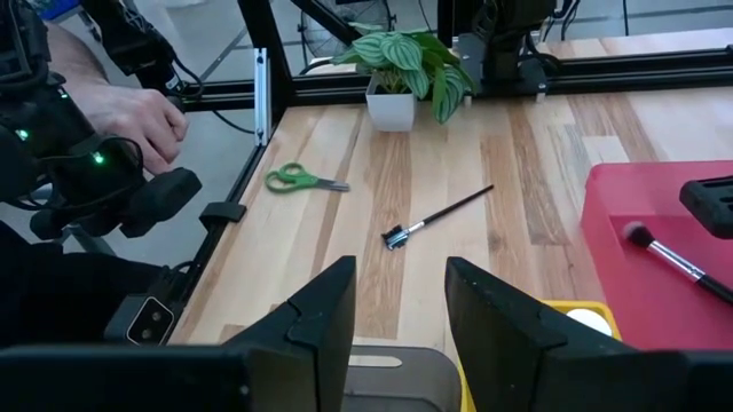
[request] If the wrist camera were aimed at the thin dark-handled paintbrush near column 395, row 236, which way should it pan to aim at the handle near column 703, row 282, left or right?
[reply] right
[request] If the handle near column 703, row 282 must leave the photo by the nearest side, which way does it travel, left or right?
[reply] right
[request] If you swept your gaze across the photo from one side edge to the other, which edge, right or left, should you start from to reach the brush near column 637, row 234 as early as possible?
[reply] right
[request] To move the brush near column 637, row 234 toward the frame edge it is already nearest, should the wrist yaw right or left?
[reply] left
